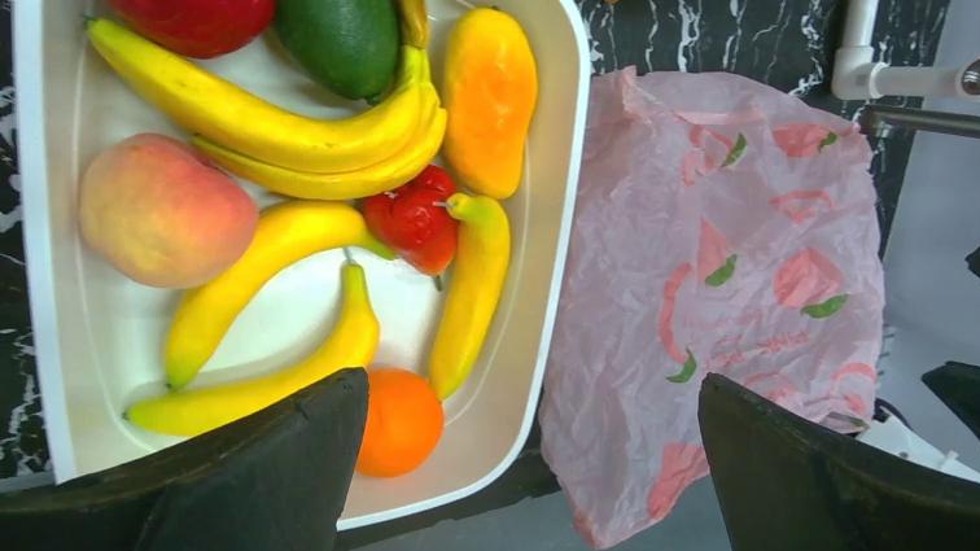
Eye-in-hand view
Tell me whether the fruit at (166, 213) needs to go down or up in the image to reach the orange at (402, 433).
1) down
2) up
1)
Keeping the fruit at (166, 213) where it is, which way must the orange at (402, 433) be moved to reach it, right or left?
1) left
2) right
1)
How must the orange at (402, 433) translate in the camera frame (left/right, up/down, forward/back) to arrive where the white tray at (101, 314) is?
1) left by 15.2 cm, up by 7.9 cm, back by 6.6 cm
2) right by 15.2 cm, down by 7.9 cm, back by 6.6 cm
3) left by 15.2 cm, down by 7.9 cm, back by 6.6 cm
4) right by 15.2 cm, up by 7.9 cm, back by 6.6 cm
1)
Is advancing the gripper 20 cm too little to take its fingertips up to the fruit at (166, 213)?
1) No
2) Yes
1)
